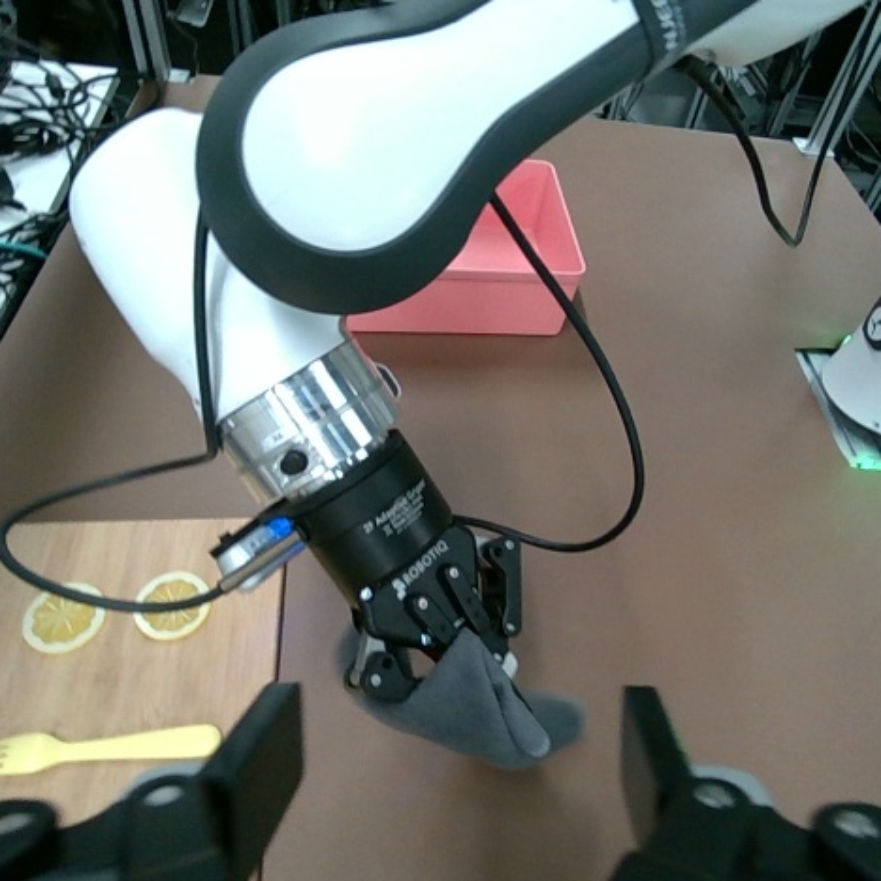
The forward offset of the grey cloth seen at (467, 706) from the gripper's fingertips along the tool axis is 8.8 in.
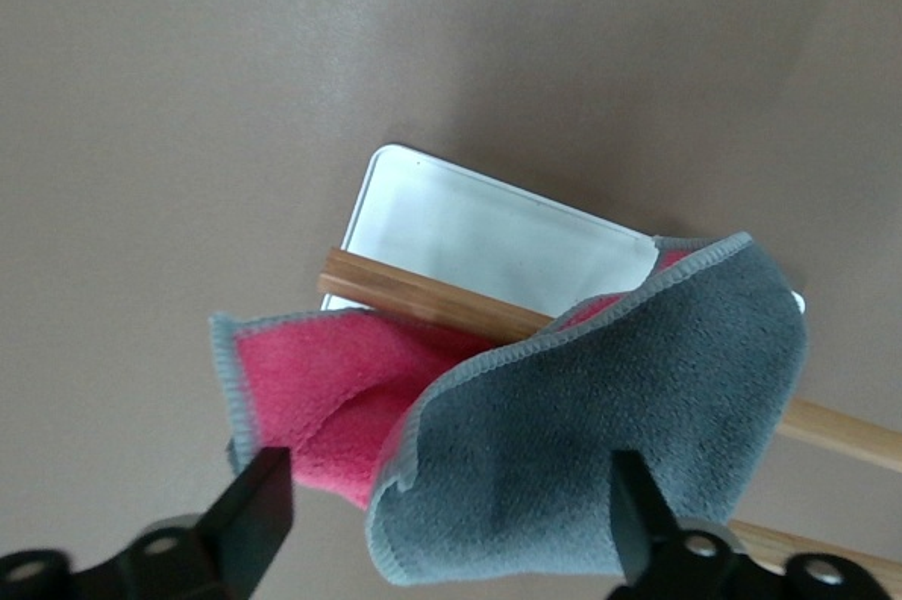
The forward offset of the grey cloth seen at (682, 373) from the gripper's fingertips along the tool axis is 0.3 in.
